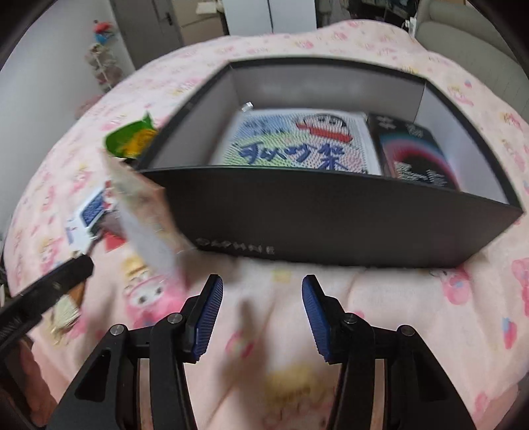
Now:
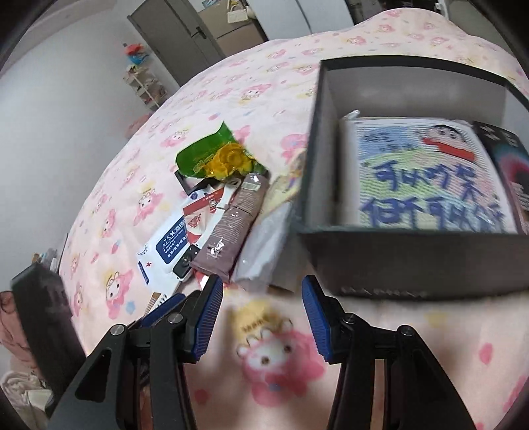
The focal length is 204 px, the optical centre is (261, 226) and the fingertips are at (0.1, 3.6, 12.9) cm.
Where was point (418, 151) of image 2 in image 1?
[288, 134]
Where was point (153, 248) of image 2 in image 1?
[78, 216]
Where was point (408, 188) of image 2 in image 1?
[265, 162]
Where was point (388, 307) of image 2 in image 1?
[241, 264]
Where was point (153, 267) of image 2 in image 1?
[76, 231]
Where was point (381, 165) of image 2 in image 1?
[248, 145]
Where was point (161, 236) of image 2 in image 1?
[86, 205]
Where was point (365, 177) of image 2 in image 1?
[230, 154]
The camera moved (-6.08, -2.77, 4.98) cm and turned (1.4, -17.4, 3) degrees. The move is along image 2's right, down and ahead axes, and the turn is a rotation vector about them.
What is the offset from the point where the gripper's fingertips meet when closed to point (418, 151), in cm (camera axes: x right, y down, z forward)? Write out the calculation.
Same point in image 1: (288, 134)
Lens distortion: too large to triangulate
Estimated depth ≈ 13.6 cm
Right of the camera ≈ 14.4 cm
Down from the camera ≈ -6.8 cm
From the fingertips = (right, down, depth) − fingertips = (14.4, -6.8, 13.6) − (0.1, 3.6, 12.9) = (14.3, -10.4, 0.7) cm
Between the fingers? no
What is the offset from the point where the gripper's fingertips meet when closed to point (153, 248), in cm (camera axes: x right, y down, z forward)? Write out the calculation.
Same point in image 1: (78, 216)
Lens distortion: too large to triangulate
Estimated depth ≈ 25.1 cm
Right of the camera ≈ -14.8 cm
Down from the camera ≈ 3.1 cm
From the fingertips = (right, down, depth) − fingertips = (-14.8, 3.1, 25.1) − (0.1, 3.6, 12.9) = (-14.9, -0.5, 12.2) cm
Between the fingers? no
